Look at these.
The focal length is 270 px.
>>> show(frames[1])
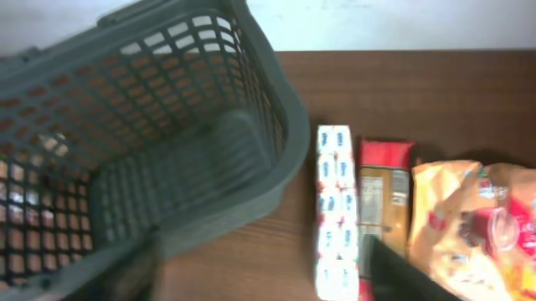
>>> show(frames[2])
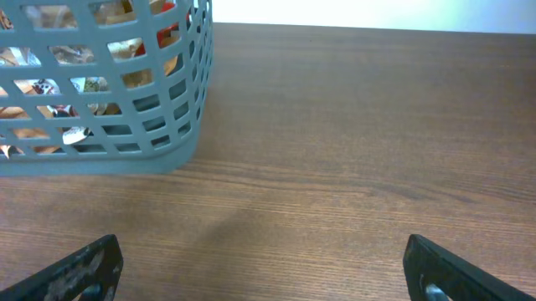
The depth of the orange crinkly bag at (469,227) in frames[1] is 367 mm.
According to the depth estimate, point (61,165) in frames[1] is 494 mm from the camera.
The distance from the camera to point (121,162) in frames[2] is 273 mm.
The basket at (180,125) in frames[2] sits 254 mm from the camera.
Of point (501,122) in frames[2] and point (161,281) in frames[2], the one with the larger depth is point (501,122) in frames[2].
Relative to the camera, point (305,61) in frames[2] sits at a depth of 452 mm.
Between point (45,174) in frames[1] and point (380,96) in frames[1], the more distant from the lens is point (380,96) in frames[1].
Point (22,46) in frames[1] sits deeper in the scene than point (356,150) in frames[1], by 237 mm.
